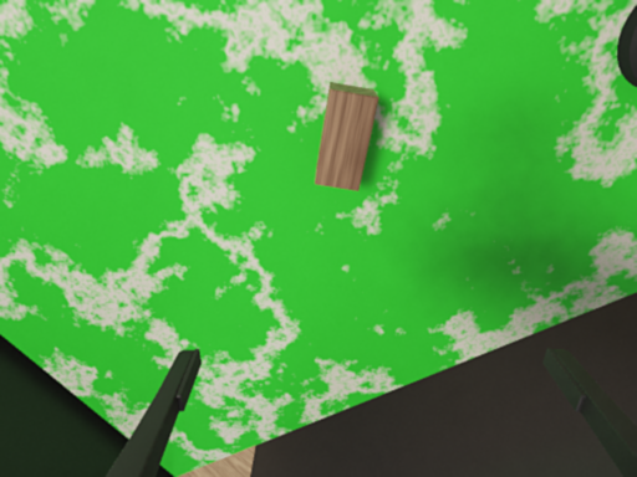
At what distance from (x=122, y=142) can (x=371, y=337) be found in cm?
34.9

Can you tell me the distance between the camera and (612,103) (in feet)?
1.212

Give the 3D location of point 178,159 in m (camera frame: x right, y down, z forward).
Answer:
(-0.138, -0.078, 0.404)

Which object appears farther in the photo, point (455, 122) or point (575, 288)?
point (575, 288)

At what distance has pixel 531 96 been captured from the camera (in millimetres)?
368

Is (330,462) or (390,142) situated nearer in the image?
(390,142)

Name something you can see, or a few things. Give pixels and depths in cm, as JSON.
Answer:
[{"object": "block", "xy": [345, 136], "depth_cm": 33.9}]

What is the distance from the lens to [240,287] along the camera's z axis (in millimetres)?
472

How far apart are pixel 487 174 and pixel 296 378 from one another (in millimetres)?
340

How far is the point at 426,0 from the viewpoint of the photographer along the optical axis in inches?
13.24

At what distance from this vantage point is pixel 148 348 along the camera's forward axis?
0.519 meters

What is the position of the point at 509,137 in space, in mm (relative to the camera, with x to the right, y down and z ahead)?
(180, -95, 385)

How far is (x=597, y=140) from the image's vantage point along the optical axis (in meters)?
0.385

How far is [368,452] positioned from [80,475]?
0.435 metres

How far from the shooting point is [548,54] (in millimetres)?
352

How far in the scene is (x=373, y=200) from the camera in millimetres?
418

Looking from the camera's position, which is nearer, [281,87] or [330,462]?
[281,87]

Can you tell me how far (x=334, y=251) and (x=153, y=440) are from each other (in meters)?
0.371
